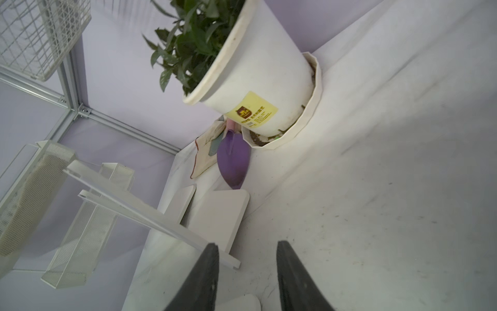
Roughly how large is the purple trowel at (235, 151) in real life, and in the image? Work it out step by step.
True size ≈ 8.8 cm
Opposite edges: (225, 181), (241, 134)
Size in the image = sqrt((241 - 225)^2 + (181 - 134)^2) = 50 px
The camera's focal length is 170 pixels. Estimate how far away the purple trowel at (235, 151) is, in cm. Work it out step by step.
Distance from the camera = focal length * true size / size in the image = 170 * 8.8 / 50 = 29.9 cm
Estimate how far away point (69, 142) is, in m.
0.625
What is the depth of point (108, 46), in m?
0.406
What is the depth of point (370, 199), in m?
0.152
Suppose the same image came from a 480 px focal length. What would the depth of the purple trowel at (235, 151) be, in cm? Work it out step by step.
Distance from the camera = focal length * true size / size in the image = 480 * 8.8 / 50 = 84.5 cm
